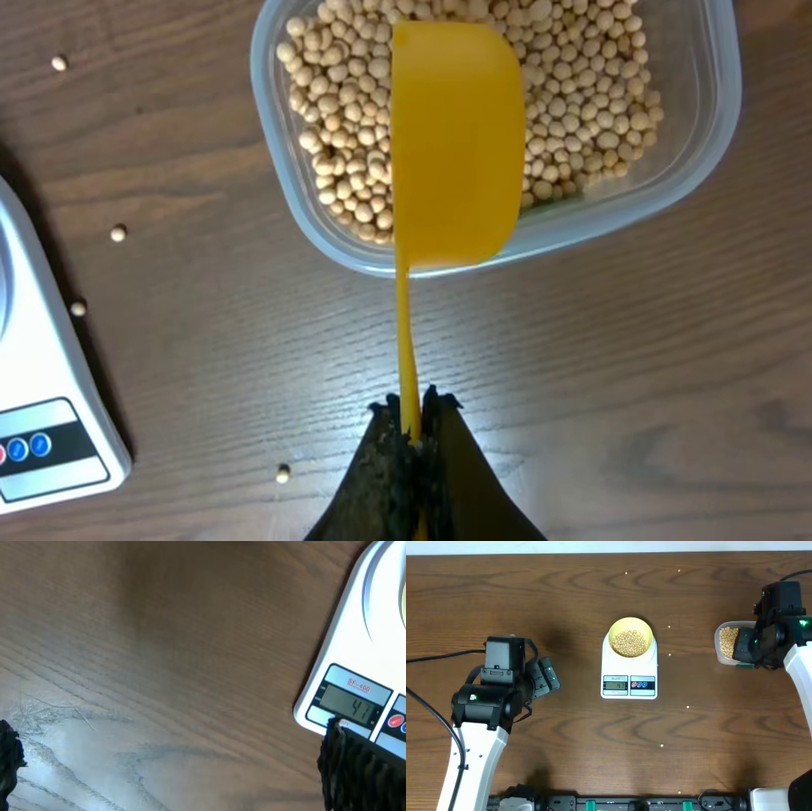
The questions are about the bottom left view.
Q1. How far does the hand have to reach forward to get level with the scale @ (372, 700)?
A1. Approx. 16.0 cm.

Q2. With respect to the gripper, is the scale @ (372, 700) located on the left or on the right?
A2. Right.

